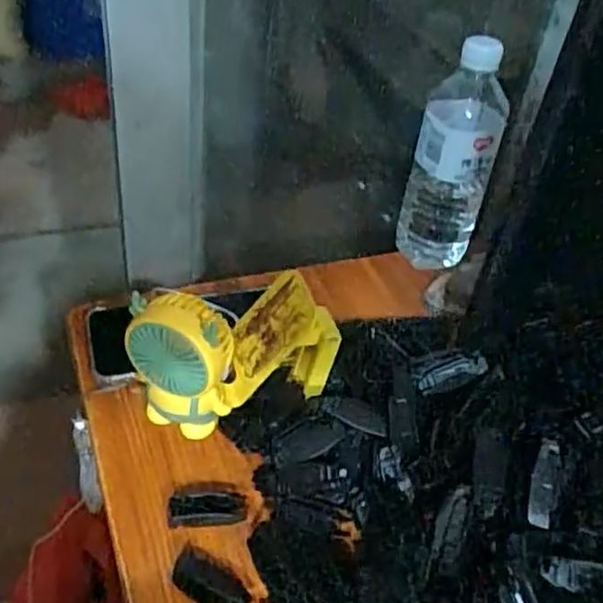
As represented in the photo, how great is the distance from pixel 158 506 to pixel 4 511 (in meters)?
0.757

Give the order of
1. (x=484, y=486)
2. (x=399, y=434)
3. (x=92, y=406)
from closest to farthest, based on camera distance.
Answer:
(x=484, y=486) < (x=399, y=434) < (x=92, y=406)

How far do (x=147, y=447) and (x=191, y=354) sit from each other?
0.093 m

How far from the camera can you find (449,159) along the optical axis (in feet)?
1.913

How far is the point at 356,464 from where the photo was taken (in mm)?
415

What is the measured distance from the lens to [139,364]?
439 millimetres

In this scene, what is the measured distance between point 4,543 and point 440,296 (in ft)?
2.650

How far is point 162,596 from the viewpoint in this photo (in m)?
0.390

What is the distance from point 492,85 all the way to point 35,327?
1111mm

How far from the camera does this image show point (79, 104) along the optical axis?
1.811 m

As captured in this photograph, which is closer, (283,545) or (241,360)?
(283,545)

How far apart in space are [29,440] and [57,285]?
376 millimetres

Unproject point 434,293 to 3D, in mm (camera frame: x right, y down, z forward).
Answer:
(121, -7, 609)

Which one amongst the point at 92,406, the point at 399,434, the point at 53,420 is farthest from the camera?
the point at 53,420

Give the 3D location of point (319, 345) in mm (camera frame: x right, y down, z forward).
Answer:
(12, 30, 458)

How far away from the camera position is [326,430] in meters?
0.439

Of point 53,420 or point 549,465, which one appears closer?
point 549,465

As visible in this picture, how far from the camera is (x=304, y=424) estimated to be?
1.463ft

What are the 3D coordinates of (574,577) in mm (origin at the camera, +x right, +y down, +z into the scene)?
(143, 144, 354)

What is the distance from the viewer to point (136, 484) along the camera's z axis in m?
0.443

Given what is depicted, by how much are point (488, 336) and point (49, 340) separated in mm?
1094

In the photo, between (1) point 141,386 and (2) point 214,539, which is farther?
(1) point 141,386

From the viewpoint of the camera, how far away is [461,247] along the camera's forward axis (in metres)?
0.649
